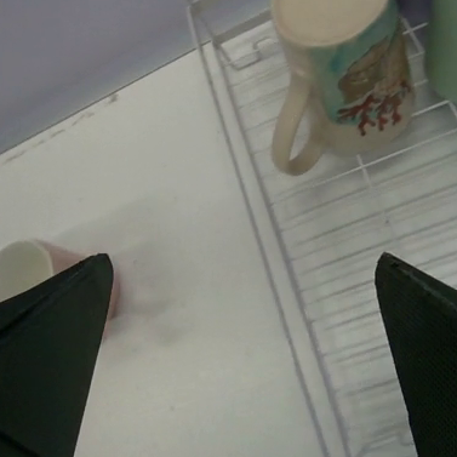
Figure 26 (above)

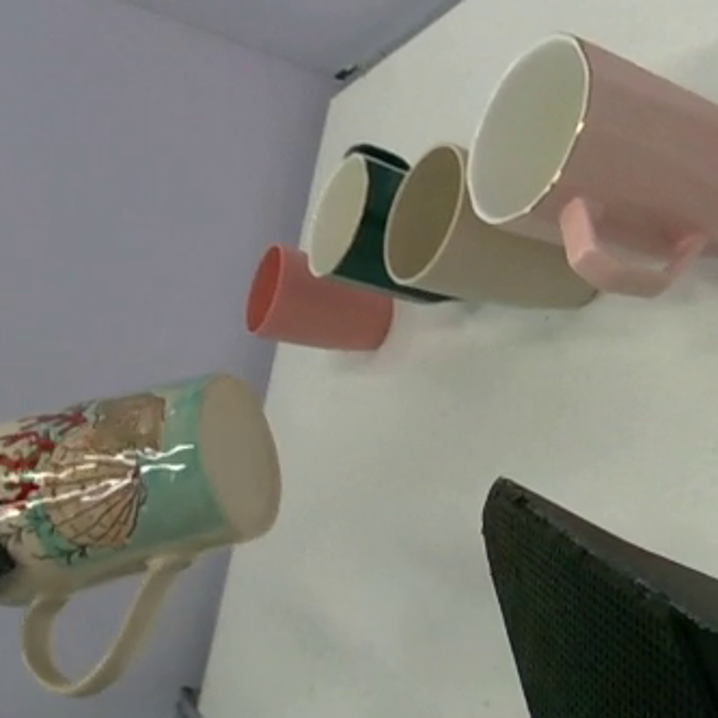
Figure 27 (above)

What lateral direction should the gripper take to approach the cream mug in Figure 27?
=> Left
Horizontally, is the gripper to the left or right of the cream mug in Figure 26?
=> Left
